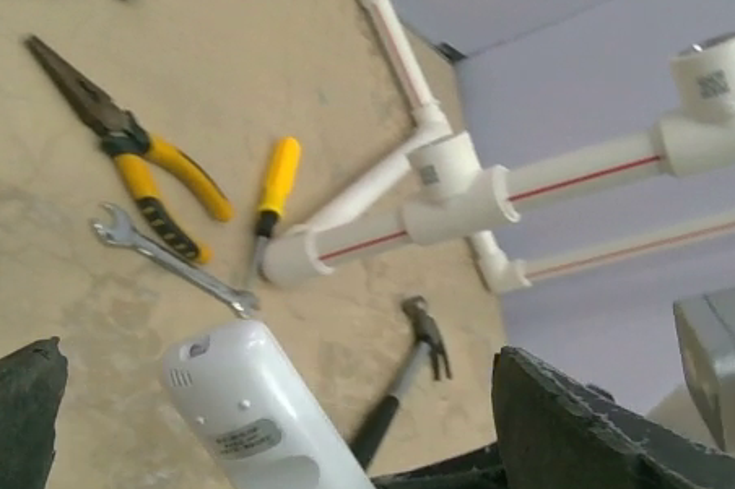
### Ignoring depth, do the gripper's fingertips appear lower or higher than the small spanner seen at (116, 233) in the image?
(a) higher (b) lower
b

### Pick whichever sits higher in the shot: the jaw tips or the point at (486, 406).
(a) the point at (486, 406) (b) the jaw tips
b

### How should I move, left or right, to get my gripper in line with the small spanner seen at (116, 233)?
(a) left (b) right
a

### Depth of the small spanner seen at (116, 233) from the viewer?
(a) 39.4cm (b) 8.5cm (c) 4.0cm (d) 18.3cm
a

